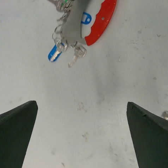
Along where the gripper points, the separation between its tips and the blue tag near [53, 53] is 196 millimeters.
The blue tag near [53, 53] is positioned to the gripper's left.
